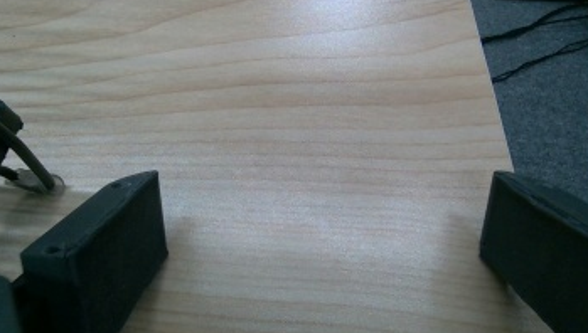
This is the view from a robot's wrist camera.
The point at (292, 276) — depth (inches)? About 4 in from the camera.
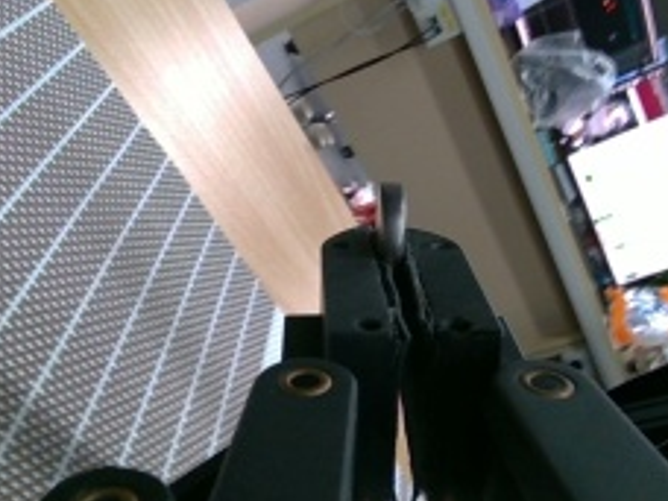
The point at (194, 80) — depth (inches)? About 9 in from the camera.
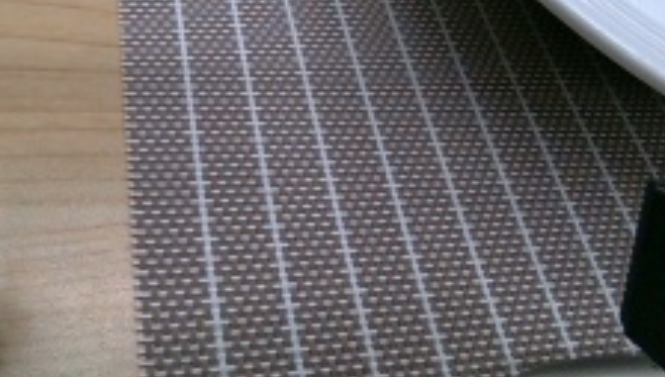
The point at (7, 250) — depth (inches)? About 4 in from the camera.
